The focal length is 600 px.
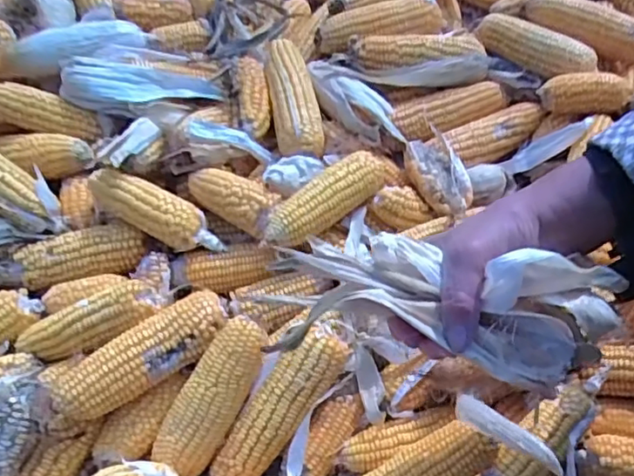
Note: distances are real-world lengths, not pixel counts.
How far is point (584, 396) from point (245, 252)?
360mm

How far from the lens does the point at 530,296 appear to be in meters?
0.366

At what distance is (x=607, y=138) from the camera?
0.368m

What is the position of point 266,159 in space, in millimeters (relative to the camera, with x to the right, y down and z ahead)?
(-51, -84, 695)

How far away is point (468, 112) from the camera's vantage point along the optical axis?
2.347 ft

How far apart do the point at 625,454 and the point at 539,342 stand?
191mm

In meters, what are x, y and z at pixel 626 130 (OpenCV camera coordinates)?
(0.196, -0.067, 0.365)

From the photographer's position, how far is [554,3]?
2.516 feet

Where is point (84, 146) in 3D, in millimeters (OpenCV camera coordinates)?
(-252, -95, 721)

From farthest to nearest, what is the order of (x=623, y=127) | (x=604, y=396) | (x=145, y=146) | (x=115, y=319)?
(x=145, y=146), (x=115, y=319), (x=604, y=396), (x=623, y=127)

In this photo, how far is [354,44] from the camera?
29.53 inches

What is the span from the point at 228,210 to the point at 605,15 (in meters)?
0.535

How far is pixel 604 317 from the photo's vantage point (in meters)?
0.350

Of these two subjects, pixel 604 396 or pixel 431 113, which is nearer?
pixel 604 396

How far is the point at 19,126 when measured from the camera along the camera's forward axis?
75.0cm

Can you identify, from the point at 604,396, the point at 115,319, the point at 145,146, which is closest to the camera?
the point at 604,396

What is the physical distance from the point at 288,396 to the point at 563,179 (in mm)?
289

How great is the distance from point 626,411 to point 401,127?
15.40 inches

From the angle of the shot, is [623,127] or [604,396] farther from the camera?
[604,396]

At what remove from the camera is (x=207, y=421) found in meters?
0.520

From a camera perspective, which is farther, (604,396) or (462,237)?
(604,396)

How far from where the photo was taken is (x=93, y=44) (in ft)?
2.556

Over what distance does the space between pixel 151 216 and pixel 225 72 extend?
0.715 feet
